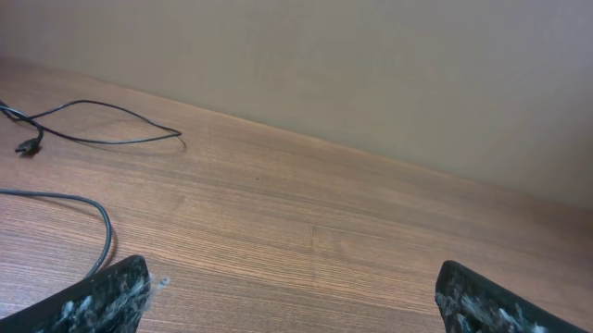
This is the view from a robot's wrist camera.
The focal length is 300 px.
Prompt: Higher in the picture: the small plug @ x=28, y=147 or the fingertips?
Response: The small plug @ x=28, y=147.

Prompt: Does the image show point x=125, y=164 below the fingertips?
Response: No.

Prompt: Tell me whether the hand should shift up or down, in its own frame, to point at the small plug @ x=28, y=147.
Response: Down.

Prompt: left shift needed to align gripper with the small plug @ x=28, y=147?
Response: Yes.

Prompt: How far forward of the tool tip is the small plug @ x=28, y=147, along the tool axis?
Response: 0.258 metres.

